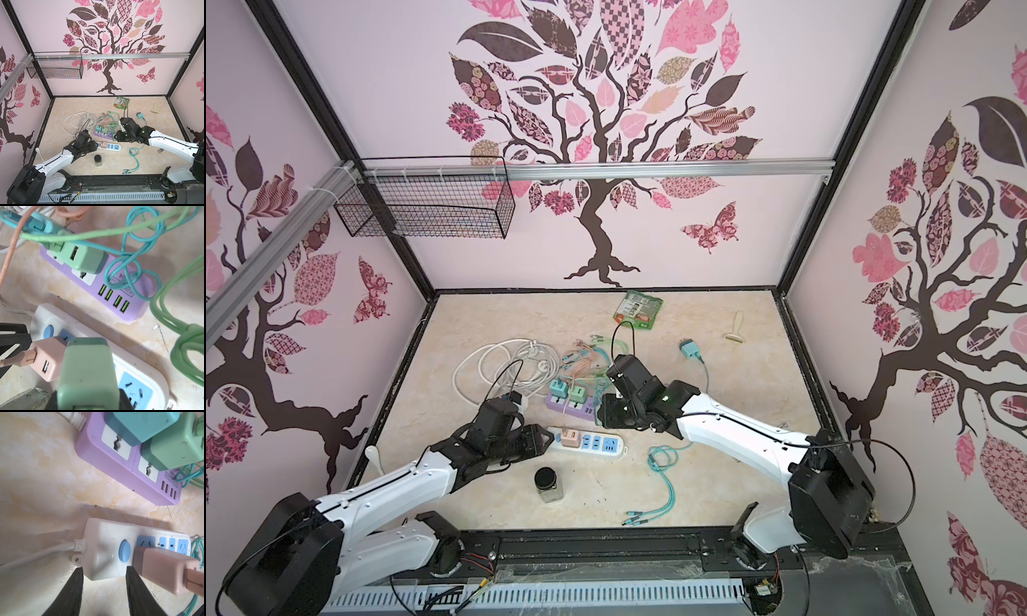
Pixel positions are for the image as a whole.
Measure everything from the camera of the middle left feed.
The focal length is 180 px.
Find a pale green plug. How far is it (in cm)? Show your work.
Location: (87, 372)
Edge pixels: (57, 401), (119, 401)
Apparent size = 119 - 57 = 62 px
Actual size ≈ 2.5 cm
Distance = focal length × actual size / apparent size = 180 × 2.5 / 62 = 7.3 cm
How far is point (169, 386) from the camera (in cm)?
19.5
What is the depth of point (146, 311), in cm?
20.8
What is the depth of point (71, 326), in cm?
22.7
